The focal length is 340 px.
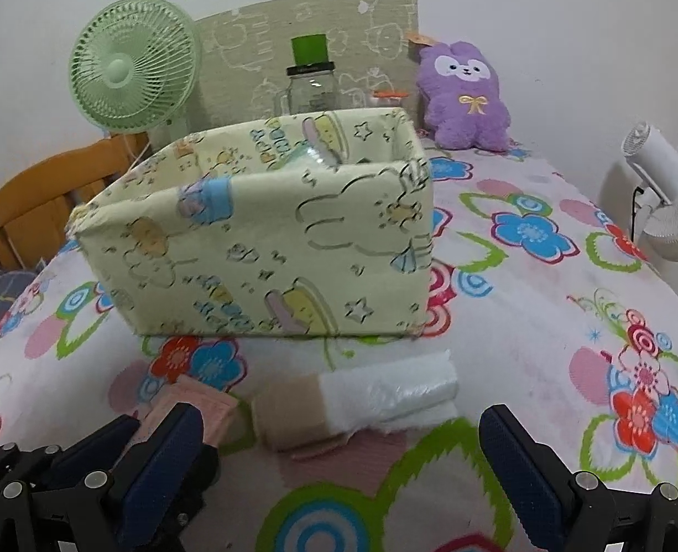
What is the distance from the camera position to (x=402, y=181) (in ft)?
0.419

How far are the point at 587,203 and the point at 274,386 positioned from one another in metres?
0.378

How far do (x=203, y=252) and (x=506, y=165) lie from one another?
400 millimetres

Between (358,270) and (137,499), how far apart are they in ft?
0.416

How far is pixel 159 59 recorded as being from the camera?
1.103ft

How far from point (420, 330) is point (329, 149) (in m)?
0.163

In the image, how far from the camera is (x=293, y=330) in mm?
183

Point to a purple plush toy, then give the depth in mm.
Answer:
(465, 92), 430 mm

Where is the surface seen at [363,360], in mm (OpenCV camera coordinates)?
(13, 44, 175)

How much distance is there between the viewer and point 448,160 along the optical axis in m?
0.419

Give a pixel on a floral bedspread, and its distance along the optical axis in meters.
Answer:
(537,319), 0.181 meters

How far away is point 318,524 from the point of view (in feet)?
0.353

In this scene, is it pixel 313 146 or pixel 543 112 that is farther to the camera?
pixel 543 112

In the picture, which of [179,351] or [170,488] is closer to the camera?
[170,488]

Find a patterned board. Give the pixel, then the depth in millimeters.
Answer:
[387, 26], 477 millimeters

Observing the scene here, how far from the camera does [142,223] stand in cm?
14.5

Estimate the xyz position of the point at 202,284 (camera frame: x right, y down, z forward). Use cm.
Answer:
(-7.2, 0.3, 16.9)

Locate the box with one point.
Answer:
(260, 242)

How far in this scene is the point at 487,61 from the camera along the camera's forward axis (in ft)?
1.615

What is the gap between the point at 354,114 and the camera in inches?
9.69
